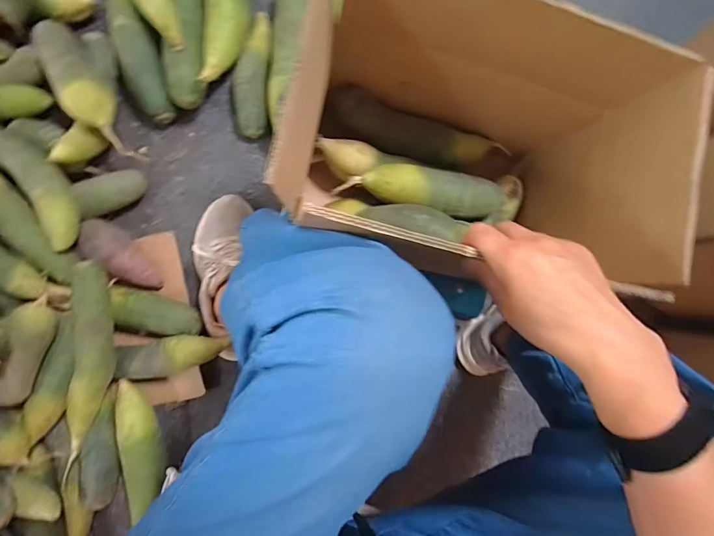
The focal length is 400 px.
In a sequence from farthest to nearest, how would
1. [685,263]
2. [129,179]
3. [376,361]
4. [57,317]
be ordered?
1. [129,179]
2. [57,317]
3. [685,263]
4. [376,361]

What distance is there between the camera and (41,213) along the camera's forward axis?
53.0 centimetres

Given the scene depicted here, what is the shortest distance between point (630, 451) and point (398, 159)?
1.420 ft

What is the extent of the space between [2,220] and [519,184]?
0.688 meters

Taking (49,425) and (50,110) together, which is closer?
(49,425)

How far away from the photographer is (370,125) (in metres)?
0.528

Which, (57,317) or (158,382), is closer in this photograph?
(57,317)

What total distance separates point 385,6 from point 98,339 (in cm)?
54.7

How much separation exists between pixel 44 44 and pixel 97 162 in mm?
166

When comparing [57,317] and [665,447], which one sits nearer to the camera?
[665,447]

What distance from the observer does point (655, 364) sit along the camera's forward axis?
234mm

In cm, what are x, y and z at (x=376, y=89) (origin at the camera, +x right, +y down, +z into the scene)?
(2.4, -22.0, 49.5)

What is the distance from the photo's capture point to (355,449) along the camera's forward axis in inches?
8.93

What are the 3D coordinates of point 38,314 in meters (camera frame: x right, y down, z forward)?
(-0.405, 0.059, 0.510)

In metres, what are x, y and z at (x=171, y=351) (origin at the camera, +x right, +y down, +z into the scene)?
(-0.254, 0.114, 0.549)

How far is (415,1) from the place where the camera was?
42.4cm

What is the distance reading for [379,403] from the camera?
21.8 centimetres

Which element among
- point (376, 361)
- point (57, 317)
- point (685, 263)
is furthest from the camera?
point (57, 317)

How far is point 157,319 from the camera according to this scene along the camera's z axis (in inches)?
22.70

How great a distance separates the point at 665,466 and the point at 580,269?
12.2cm

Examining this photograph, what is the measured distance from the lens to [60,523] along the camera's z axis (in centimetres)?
57.7

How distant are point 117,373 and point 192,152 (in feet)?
1.164

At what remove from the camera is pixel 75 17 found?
0.615m
